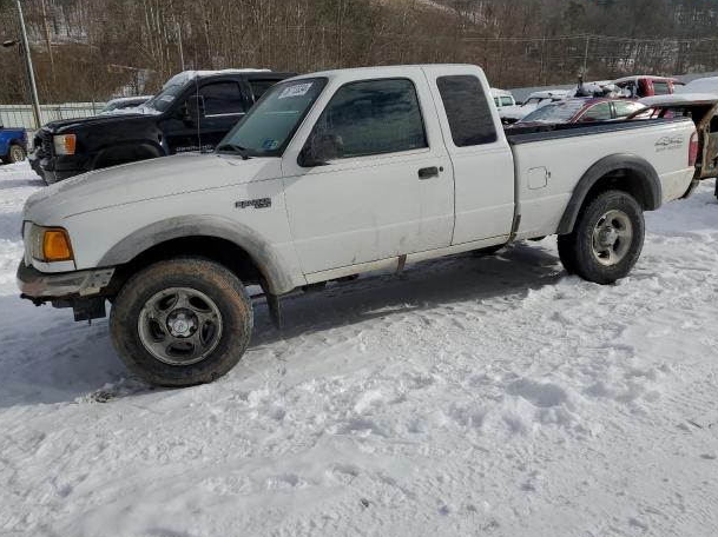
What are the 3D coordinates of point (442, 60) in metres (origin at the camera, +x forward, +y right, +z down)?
(54.66, 7.79, -19.38)

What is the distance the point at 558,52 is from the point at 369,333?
3250 inches

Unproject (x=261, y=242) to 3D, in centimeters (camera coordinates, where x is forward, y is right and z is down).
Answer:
(383, -64, -17)

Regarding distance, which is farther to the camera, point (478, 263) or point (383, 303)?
point (478, 263)

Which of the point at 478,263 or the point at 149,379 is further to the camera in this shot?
the point at 478,263

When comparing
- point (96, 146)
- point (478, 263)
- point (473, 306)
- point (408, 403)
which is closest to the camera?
point (408, 403)

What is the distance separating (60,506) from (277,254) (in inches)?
75.0

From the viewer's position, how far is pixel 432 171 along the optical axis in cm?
429

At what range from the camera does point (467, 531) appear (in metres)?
2.37

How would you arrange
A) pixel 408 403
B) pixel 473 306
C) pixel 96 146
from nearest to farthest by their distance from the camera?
pixel 408 403
pixel 473 306
pixel 96 146

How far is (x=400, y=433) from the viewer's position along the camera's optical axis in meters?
3.05

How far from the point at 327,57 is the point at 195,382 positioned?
112 ft

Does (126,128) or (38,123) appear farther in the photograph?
(38,123)

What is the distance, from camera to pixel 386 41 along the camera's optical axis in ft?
145

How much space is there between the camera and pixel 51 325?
16.9 ft

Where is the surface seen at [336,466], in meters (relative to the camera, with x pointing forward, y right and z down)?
(2.80, -0.11, 0.95)

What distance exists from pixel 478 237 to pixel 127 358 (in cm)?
273

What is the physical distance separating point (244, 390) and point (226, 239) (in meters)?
0.97

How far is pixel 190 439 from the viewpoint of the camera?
3.16 meters

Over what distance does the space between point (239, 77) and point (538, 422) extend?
711 cm

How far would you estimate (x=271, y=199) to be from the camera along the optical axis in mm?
3827

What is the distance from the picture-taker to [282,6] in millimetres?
30626

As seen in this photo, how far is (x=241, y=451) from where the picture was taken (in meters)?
3.00
